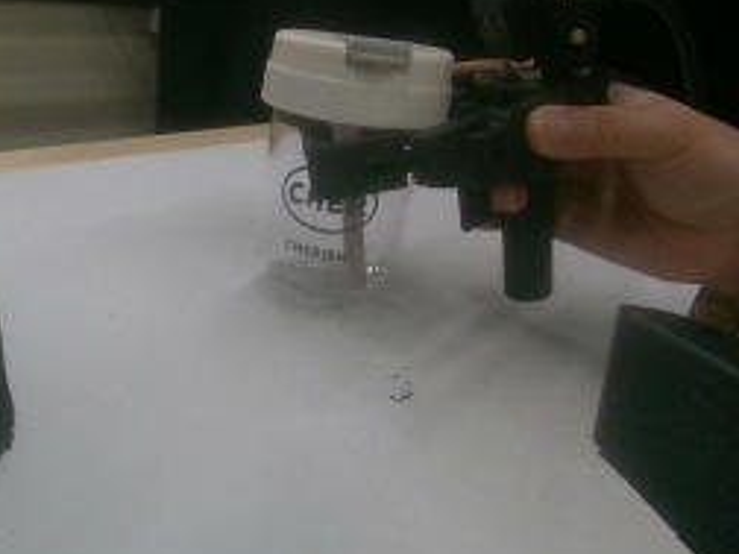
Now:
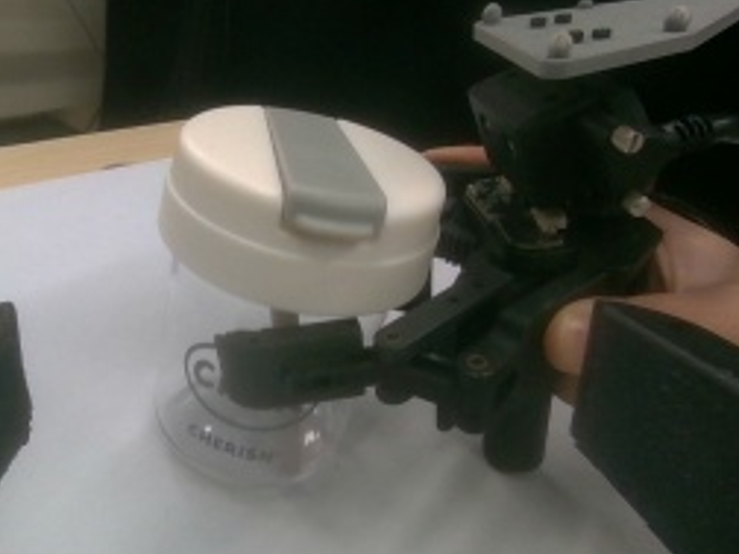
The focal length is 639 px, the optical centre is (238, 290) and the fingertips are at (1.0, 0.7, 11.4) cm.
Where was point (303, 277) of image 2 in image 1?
[360, 98]
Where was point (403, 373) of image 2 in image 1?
[431, 157]
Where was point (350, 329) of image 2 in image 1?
[394, 138]
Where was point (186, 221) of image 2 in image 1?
[283, 77]
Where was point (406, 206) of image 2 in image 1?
[425, 55]
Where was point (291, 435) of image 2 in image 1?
[359, 243]
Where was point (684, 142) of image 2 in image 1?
out of view
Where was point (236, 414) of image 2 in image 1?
[320, 222]
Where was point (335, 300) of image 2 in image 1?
[383, 114]
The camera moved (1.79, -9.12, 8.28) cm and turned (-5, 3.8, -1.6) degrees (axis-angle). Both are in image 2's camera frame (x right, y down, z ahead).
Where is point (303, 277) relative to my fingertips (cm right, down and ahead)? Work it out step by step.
Same point in image 1: (360, 98)
Lens distortion: small
Corrected for the turn = (360, 98) rotated by (5, -3.8, 1.6) degrees = (326, 41)
Parallax in y = 41 - 277 = -236 px
Pixels from centre = 41 - 290 = -249 px
Depth = (focal length · move down - pixels from centre · move ahead) / parallax = (639 · (-9.12) - (-249) · 8.28) / (-236) = (-5827.68 - (-2061.72)) / (-236) = -3765.96 / (-236) = 16.0 cm
Right of the camera = (x - centre x) · depth / focal length = (303 - 238) · 16.0 / 639 = 1.6 cm
Down from the camera = (y - centre y) · depth / focal length = (277 - 290) · 16.0 / 639 = -0.3 cm
Offset = (right, down, depth) - fingertips = (1.6, -0.3, 16.0) - (1.0, 0.7, 11.4) = (0.6, -1.0, 4.6) cm
Between the fingers? no
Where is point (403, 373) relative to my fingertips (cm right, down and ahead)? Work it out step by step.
Same point in image 1: (431, 157)
Lens distortion: small
Corrected for the turn = (431, 157) rotated by (5, -3.8, 1.6) degrees = (394, 105)
Parallax in y = 105 - 373 = -268 px
Pixels from centre = 105 - 290 = -185 px
Depth = (focal length · move down - pixels from centre · move ahead) / parallax = (639 · (-9.12) - (-185) · 8.28) / (-268) = (-5827.68 - (-1531.8)) / (-268) = -4295.88 / (-268) = 16.0 cm
Right of the camera = (x - centre x) · depth / focal length = (403 - 238) · 16.0 / 639 = 4.1 cm
Down from the camera = (y - centre y) · depth / focal length = (373 - 290) · 16.0 / 639 = 2.1 cm
Offset = (right, down, depth) - fingertips = (4.1, 2.1, 16.0) - (1.0, 0.7, 11.4) = (3.1, 1.4, 4.6) cm
Between the fingers? no
